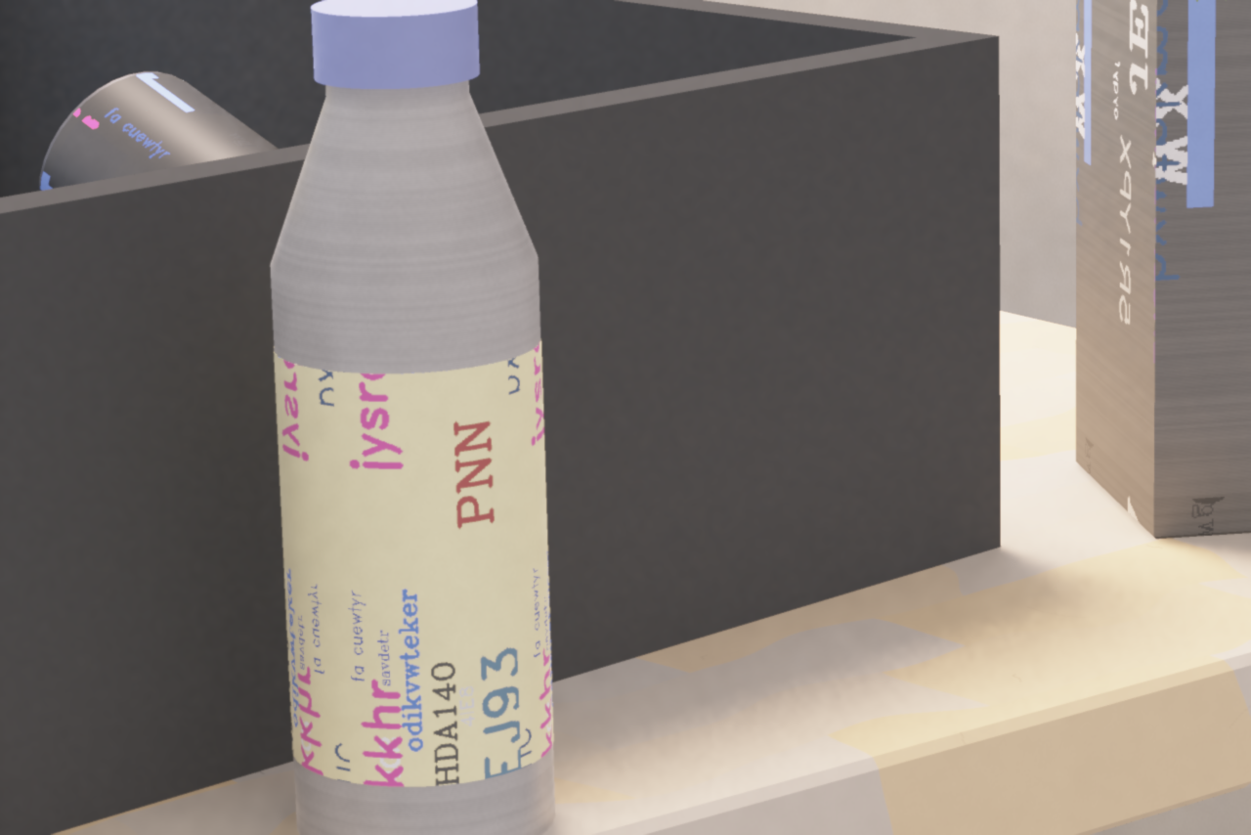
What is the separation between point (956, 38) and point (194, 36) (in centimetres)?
28.1

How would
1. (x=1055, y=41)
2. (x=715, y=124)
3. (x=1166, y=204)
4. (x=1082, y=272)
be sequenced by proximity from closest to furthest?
(x=715, y=124)
(x=1166, y=204)
(x=1082, y=272)
(x=1055, y=41)

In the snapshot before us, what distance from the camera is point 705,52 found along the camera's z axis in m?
0.964

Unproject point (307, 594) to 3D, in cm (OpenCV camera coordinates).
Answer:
(-5.8, 3.3, 73.9)

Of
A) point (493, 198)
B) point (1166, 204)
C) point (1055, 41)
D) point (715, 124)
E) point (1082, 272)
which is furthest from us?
point (1055, 41)

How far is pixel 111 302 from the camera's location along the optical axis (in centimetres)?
75.3

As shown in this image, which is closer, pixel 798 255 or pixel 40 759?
pixel 40 759

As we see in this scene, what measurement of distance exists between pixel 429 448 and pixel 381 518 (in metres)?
0.016

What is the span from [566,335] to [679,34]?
15.7 centimetres

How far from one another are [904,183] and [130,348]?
0.213 m

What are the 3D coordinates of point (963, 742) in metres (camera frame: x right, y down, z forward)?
(0.068, 0.065, 0.807)

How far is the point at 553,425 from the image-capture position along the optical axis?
83.6 centimetres

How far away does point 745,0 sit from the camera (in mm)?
1403

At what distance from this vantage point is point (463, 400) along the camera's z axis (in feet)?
2.375

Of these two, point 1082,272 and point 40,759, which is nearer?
point 40,759

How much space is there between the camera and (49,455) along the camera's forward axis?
749 mm

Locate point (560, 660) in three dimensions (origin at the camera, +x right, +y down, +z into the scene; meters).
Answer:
(-0.014, 0.051, 0.848)

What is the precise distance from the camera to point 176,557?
0.773m

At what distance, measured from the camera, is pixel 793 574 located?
893mm

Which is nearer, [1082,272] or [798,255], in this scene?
[798,255]

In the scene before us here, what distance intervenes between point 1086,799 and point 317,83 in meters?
0.346

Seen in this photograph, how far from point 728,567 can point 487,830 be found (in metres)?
0.149

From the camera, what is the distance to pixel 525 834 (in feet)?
2.463
